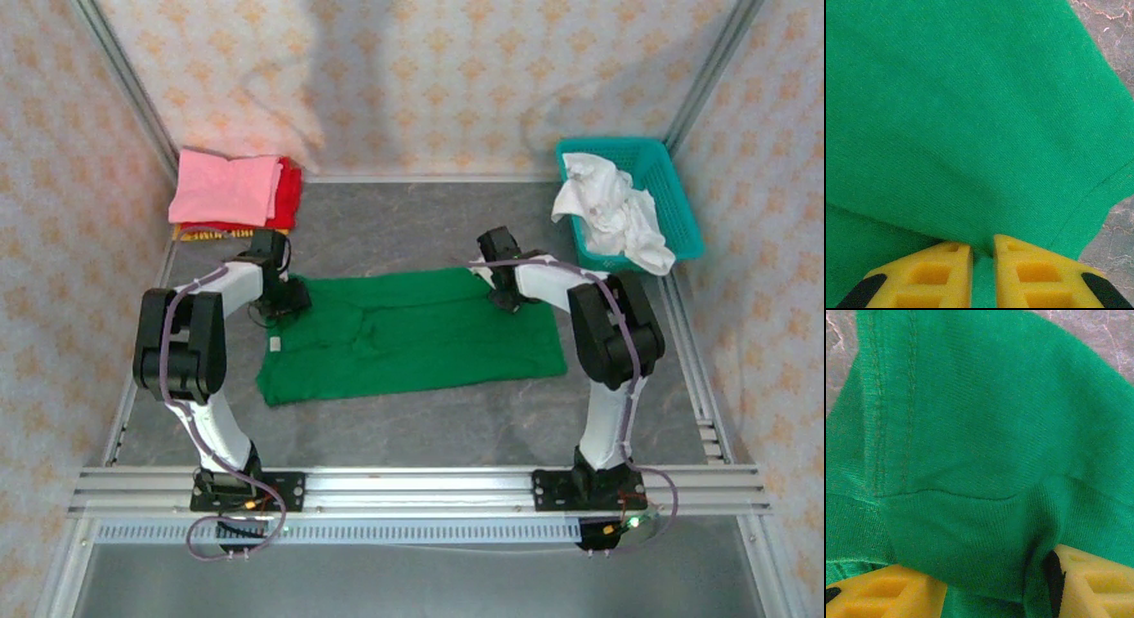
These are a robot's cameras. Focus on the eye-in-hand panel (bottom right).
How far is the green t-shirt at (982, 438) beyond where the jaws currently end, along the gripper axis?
0.3 in

